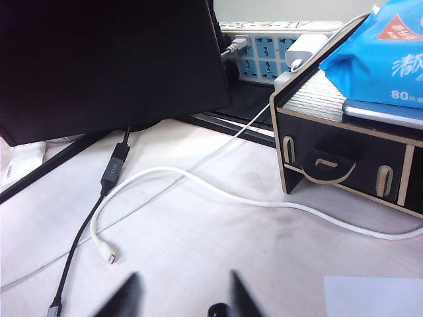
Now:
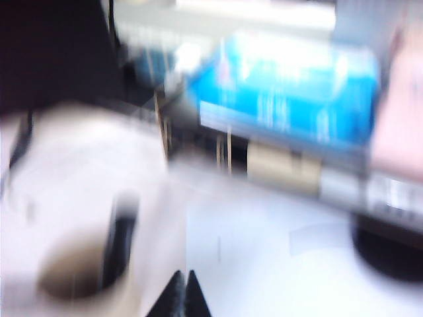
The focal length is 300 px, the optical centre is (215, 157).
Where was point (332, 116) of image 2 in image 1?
out of view
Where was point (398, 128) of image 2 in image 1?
out of view
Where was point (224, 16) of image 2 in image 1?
out of view
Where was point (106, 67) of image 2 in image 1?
[204, 75]
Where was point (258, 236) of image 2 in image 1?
out of view
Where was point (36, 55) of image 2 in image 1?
[126, 67]
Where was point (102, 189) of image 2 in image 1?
[199, 235]
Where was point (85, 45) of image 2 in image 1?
[180, 49]
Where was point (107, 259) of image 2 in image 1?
out of view
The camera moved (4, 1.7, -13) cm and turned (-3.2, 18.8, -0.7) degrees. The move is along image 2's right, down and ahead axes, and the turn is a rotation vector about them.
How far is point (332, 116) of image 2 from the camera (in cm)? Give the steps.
In image 1: out of view, so can't triangulate
Depth ≈ 29.6 cm
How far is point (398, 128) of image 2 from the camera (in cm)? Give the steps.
In image 1: out of view, so can't triangulate
Depth ≈ 26.0 cm
